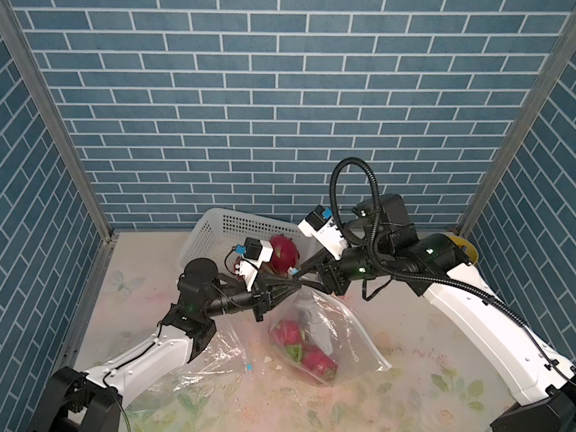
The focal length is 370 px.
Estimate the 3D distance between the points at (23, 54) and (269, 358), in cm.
89.2
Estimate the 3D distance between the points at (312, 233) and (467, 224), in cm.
83.2
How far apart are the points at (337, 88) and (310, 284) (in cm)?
52.3
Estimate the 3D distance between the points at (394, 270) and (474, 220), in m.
0.836
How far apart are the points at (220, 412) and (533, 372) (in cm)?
63.8
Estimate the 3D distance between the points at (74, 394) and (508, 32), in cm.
108.2
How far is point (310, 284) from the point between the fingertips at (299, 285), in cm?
6.0
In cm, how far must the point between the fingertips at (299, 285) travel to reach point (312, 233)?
13.6
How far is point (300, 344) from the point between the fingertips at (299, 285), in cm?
16.8
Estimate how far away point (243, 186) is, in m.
1.128
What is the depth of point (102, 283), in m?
1.111
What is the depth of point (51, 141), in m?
0.974
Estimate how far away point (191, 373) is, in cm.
87.2
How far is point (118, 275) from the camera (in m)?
1.125
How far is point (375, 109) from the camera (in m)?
0.954
